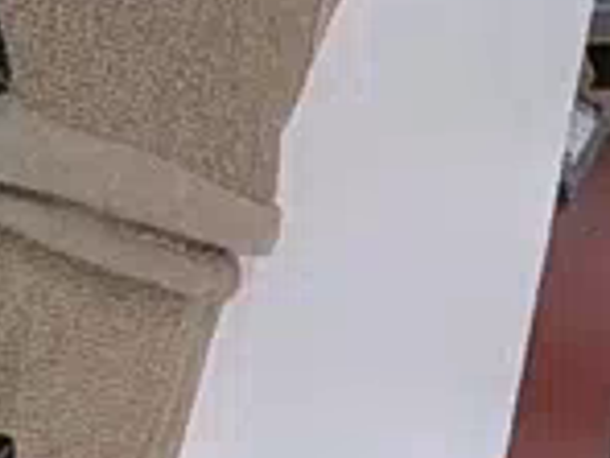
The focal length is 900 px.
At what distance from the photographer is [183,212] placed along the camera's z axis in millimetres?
234

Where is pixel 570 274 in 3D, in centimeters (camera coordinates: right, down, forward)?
(72.4, 12.4, 240.3)

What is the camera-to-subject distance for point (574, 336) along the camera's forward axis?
8.070ft

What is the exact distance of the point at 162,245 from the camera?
0.777 feet

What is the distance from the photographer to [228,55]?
0.826 ft

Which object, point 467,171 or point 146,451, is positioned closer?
point 146,451

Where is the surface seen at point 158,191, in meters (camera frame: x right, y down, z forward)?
(-0.037, -0.009, 0.228)

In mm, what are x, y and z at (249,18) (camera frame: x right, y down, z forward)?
(-15, -59, 256)

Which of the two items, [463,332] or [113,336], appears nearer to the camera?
[113,336]

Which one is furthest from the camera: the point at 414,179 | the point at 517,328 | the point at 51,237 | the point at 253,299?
the point at 517,328

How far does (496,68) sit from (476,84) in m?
0.02

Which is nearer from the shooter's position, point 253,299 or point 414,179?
point 253,299

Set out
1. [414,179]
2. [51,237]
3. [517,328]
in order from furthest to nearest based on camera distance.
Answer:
[517,328] → [414,179] → [51,237]

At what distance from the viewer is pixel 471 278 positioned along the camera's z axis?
15.03 inches

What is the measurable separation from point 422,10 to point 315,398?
14.9 centimetres

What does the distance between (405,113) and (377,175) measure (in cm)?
2.8

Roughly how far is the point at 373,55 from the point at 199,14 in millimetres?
93

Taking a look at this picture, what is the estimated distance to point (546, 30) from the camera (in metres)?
0.41

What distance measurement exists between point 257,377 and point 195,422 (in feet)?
0.09

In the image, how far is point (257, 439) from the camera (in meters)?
0.29

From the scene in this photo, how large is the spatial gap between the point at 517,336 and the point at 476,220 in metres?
0.07

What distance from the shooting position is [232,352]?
0.28 metres

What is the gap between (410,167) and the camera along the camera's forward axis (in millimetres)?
340
